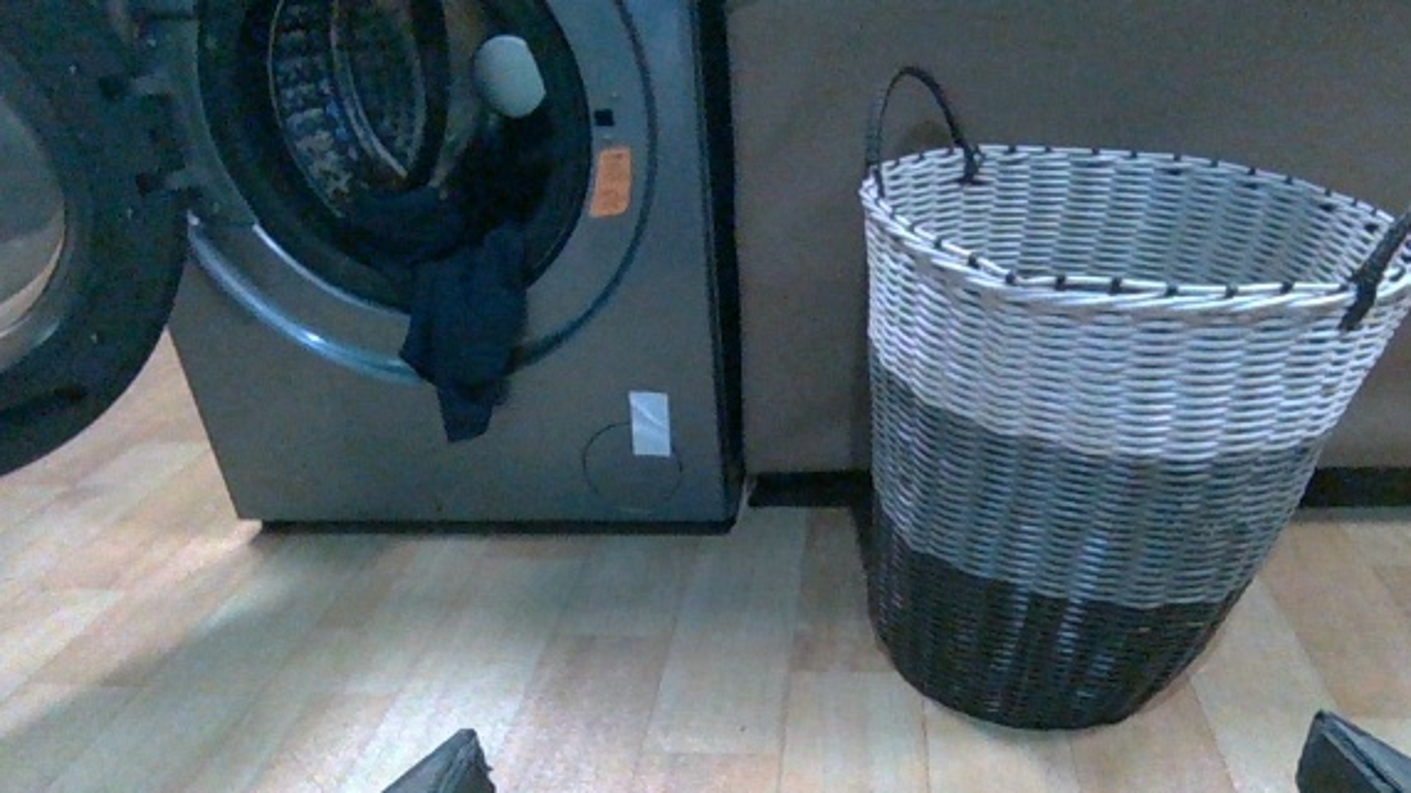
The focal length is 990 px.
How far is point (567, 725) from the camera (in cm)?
90.2
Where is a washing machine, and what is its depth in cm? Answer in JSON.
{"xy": [233, 95], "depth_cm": 89.3}
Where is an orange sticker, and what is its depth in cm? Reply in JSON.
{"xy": [611, 186], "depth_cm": 93.7}
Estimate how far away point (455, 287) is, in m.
1.01
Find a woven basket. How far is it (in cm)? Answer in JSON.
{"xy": [1123, 342], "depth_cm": 65.5}
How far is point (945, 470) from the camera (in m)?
0.78
